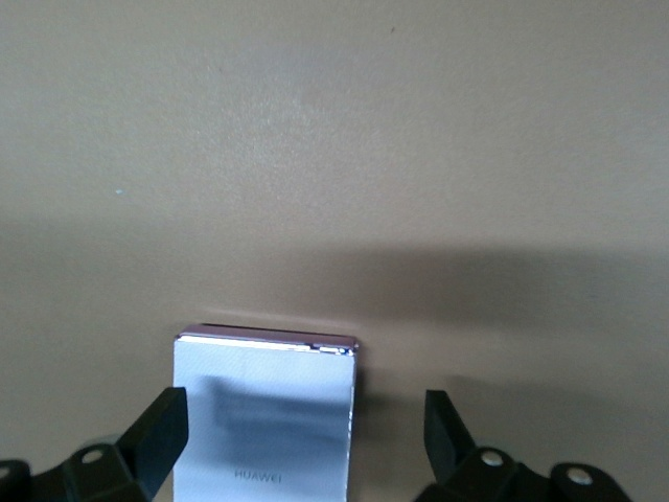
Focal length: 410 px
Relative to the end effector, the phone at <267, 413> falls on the left.
